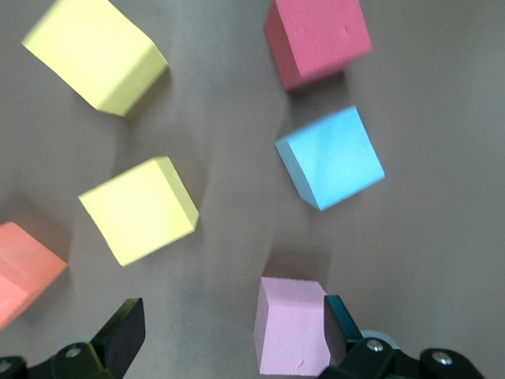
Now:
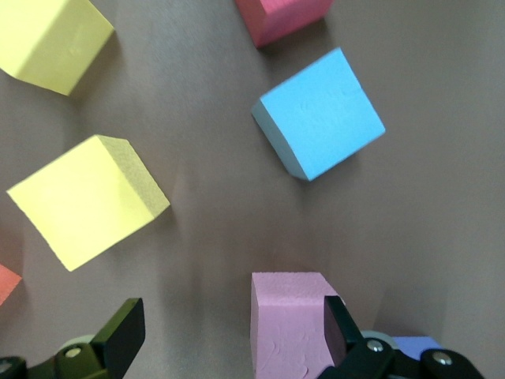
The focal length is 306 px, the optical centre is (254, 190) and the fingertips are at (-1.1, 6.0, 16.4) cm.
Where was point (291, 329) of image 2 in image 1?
[293, 326]
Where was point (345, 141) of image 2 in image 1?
[352, 181]
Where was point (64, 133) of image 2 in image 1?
[116, 147]
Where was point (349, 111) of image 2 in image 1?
[357, 158]
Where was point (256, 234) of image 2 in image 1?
[268, 245]
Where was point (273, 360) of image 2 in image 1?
[276, 351]
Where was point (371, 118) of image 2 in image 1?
[374, 165]
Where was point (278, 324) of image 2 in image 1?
[283, 321]
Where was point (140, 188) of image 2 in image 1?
[182, 203]
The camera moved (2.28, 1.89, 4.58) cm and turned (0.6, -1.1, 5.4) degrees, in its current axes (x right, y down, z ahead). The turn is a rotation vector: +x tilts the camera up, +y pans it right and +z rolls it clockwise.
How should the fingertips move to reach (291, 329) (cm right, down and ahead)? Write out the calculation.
Match in image 1: (293, 326)
Lens distortion: small
Corrected for the turn = (293, 326) rotated by (-0.6, 1.1, -5.4) degrees = (312, 326)
Disparity in x = 312 - 291 = 21 px
Pixels from centre = 312 - 254 = 58 px
Depth = (focal length · move right - pixels from centre · move ahead) / disparity = (306 · 2.28 - 58 · 4.58) / 21 = (697.68 - 265.64) / 21 = 432.04 / 21 = 20.6 cm
Right of the camera = (x - centre x) · depth / focal length = (291 - 254) · 20.6 / 306 = 2.5 cm
Down from the camera = (y - centre y) · depth / focal length = (329 - 190) · 20.6 / 306 = 9.4 cm
From the fingertips = (right, down, depth) - fingertips = (2.5, 9.4, 20.6) - (-1.1, 6.0, 16.4) = (3.6, 3.4, 4.2) cm
Is that point where the fingertips would close? no
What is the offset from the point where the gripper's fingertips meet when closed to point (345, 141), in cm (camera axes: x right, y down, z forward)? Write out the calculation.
Match in image 1: (352, 181)
Lens distortion: small
Corrected for the turn = (352, 181) rotated by (-0.6, 1.1, -5.4) degrees = (357, 175)
Disparity in y = 175 - 141 = 34 px
Pixels from centre = 175 - 190 = -15 px
Depth = (focal length · move down - pixels from centre · move ahead) / disparity = (306 · 1.89 - (-15) · 4.58) / 34 = (578.34 - (-68.7)) / 34 = 647.04 / 34 = 19.0 cm
Right of the camera = (x - centre x) · depth / focal length = (345 - 254) · 19.0 / 306 = 5.7 cm
Down from the camera = (y - centre y) · depth / focal length = (141 - 190) · 19.0 / 306 = -3.0 cm
From the fingertips = (right, down, depth) - fingertips = (5.7, -3.0, 19.0) - (-1.1, 6.0, 16.4) = (6.8, -9.0, 2.6) cm
Is that point where the fingertips would close? no
